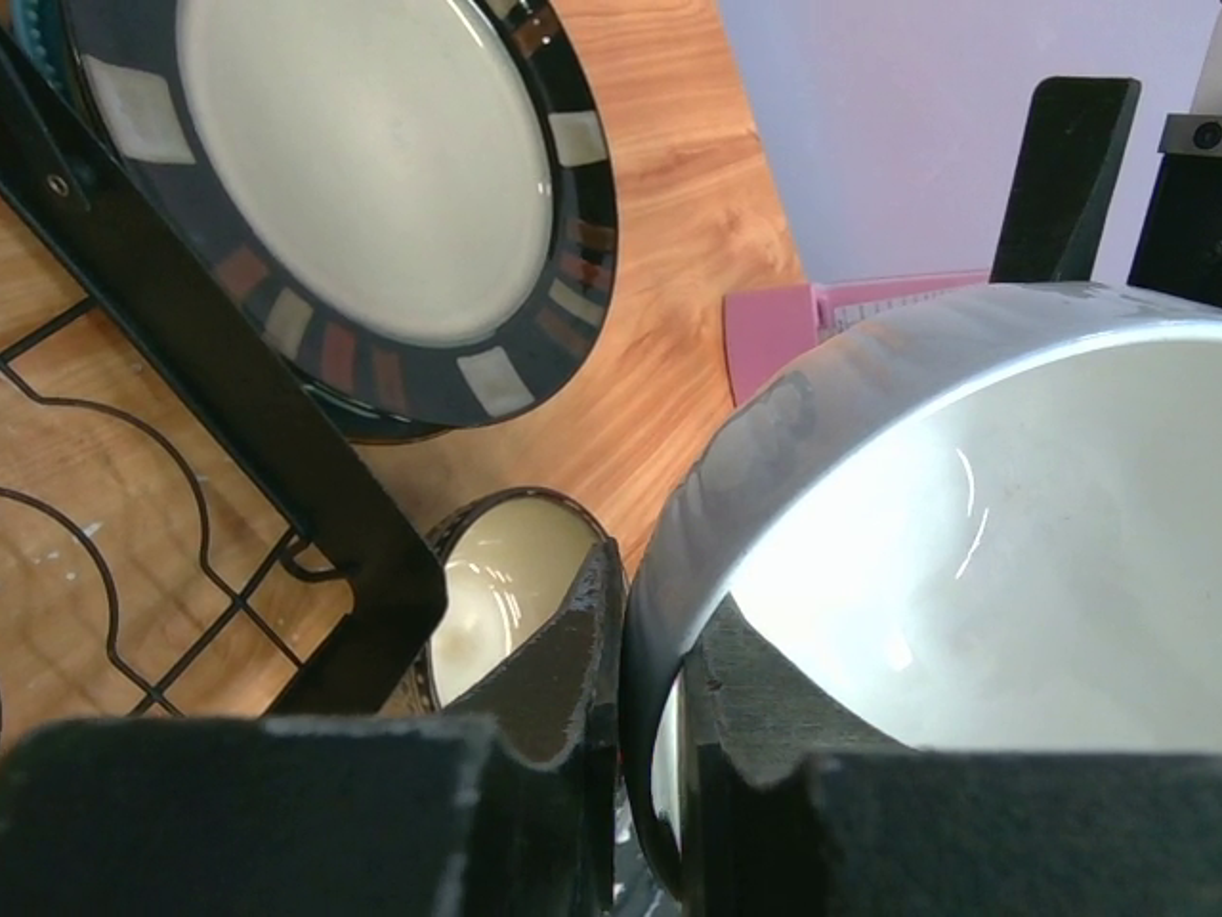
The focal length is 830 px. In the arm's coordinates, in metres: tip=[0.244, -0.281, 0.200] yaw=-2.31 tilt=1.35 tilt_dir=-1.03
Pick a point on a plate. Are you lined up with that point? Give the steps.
Plate: pixel (363, 144)
Where the gripper would land, going straight down: (173, 631)
Offset right in the picture ≈ 0.011 m
Offset up in the picture ≈ 0.171 m
Picture right, in the arm's axes = (cos(yaw), sin(yaw)) = (cos(-2.31), sin(-2.31)) = (-0.674, -0.739)
Picture up, in the arm's axes = (-sin(yaw), cos(yaw)) = (0.739, -0.674)
Move = offset right · picture right + offset up · picture up = 0.011 · (-0.674, -0.739) + 0.171 · (0.739, -0.674) = (0.119, -0.123) m
New position = tip + move = (0.244, -0.281) + (0.119, -0.123) = (0.363, -0.404) m
Distance to move = √(0.119² + (-0.123)²) = 0.171 m
Lined up (within 0.02 m)? 0.171 ≥ 0.02, so no
